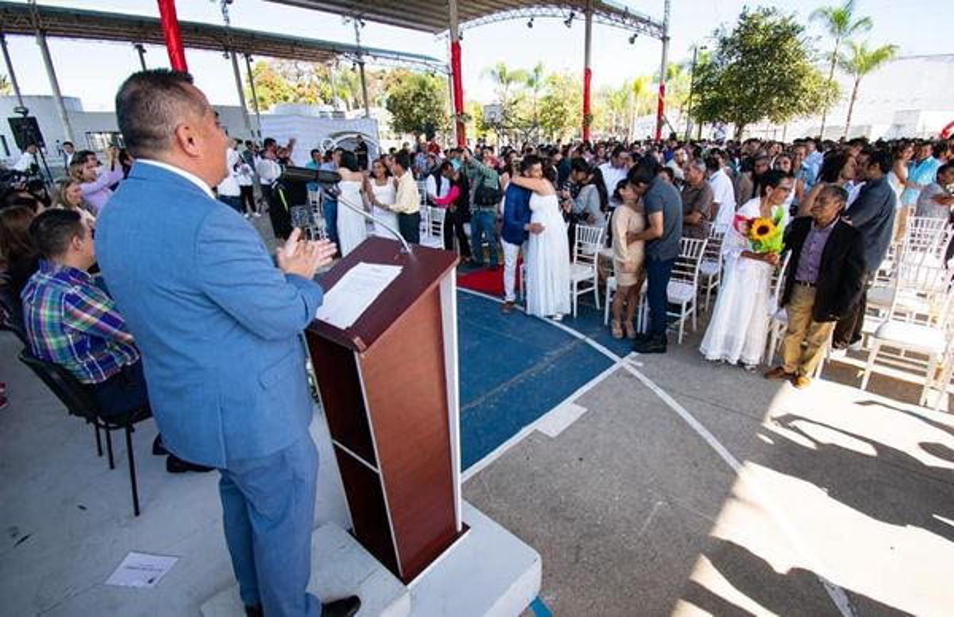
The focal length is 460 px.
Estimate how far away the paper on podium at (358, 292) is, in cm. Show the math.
Endpoints: (314, 316), (401, 266)
True size ~ 36.8 cm
Apparent size = sqrt((401 - 314)**2 + (316 - 266)**2) = 100 px
Distance from the camera = focal length * true size / apparent size = 460 * 36.8 / 100 = 169.3 cm
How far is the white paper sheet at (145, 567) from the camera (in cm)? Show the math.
Endpoints: (105, 583), (177, 558)
True size ~ 38.8 cm
Apparent size = sqrt((177 - 105)**2 + (583 - 558)**2) = 76 px
Distance from the camera = focal length * true size / apparent size = 460 * 38.8 / 76 = 234.8 cm
